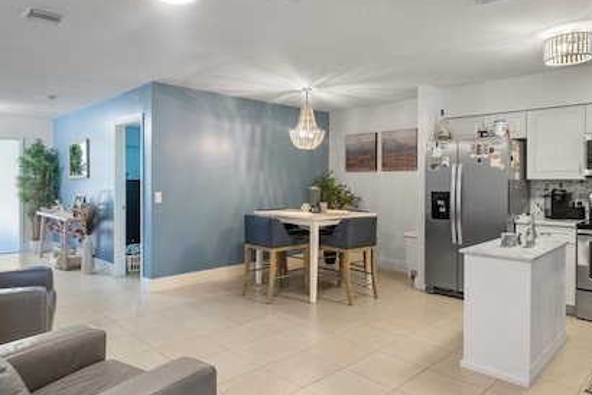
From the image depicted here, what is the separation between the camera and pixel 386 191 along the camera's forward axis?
6431 millimetres

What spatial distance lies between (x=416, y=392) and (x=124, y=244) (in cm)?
445

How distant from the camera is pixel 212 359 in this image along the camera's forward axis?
313cm

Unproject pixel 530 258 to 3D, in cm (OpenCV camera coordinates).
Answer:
(147, 38, 271)

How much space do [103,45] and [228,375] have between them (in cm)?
284

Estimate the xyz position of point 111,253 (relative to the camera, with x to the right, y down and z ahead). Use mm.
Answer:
(-2576, 770, 5923)

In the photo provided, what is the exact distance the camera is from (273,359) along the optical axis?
10.3 ft

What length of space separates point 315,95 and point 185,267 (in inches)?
110

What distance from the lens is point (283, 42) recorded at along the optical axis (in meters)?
3.54

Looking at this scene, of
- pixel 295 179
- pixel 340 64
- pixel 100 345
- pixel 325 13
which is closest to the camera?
pixel 100 345

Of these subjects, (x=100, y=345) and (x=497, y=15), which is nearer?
(x=100, y=345)

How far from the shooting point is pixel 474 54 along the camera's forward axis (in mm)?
3834

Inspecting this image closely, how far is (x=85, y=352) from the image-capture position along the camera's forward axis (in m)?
2.04

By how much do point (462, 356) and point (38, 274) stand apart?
3.33m

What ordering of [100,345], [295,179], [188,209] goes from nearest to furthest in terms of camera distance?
[100,345], [188,209], [295,179]

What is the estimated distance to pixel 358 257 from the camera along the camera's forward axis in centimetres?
676

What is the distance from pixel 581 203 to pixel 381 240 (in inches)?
106

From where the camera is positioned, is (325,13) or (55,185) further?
(55,185)

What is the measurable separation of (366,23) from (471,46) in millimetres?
1112

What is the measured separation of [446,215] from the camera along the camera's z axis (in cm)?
488

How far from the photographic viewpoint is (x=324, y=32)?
3.30m

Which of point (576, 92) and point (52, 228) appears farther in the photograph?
point (52, 228)

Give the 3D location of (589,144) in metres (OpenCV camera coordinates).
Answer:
(2.84, -0.52, 4.16)
